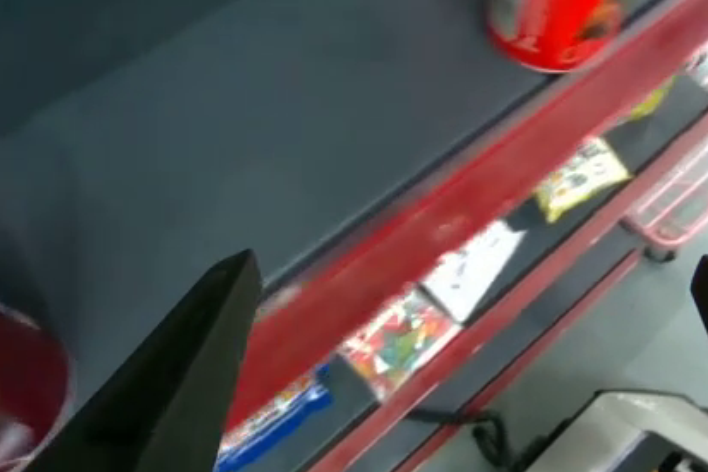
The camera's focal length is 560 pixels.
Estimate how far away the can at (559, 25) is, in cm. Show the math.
Physical size ≈ 6.3 cm
Opposite edges: (487, 25), (621, 25)
Size in the image = 621 − 487 = 134 px
Distance from the camera = focal length × physical size / size in the image = 560 × 6.3 / 134 = 26.3 cm
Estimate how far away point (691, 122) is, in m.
0.789
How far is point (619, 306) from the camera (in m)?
1.250
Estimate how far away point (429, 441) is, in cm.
103.2
